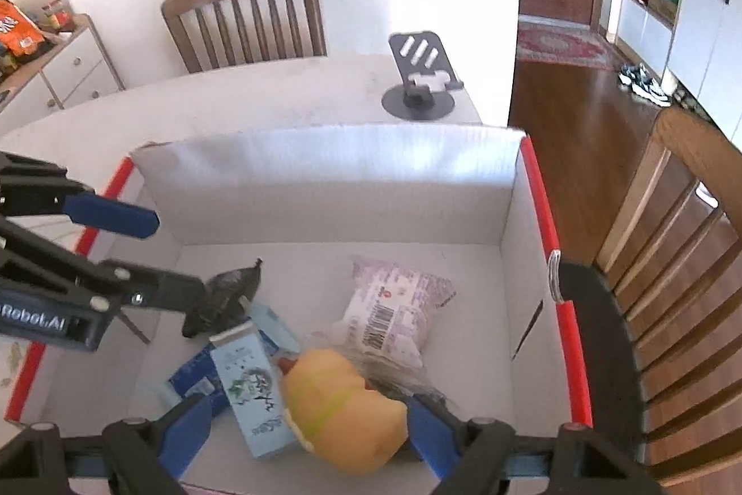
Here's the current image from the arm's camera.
What's the spatial distance between the white printed packet located at x=390, y=310 and the box located at x=450, y=200?
1) 0.065 m
2) 0.101 m
3) 0.157 m
4) 0.245 m
=> 2
Tell me how wide the yellow plush toy is.
1) 0.009 m
2) 0.020 m
3) 0.044 m
4) 0.004 m
=> 3
The white printed packet located at x=390, y=310 vs the yellow plush toy, which is nearer the lens?
1) the yellow plush toy
2) the white printed packet
=> 1
Guess how far the box located at x=450, y=200 is from the lens.
1) 0.164 m
2) 0.280 m
=> 2
